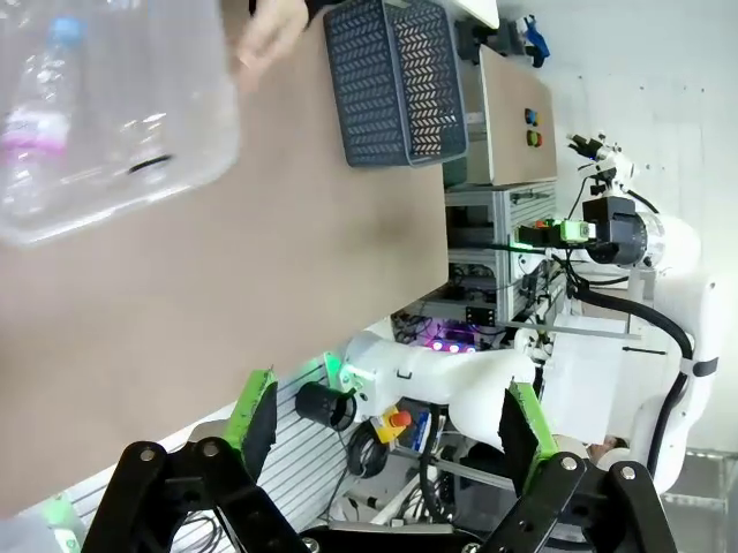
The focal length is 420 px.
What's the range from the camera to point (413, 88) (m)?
0.74 m
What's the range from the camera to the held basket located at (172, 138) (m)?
0.44 m
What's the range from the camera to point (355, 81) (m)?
0.60 m
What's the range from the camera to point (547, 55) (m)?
2.64 m
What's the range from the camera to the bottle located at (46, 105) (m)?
0.32 m
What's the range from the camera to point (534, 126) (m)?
2.10 m
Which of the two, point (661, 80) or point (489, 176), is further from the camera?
Point (661, 80)
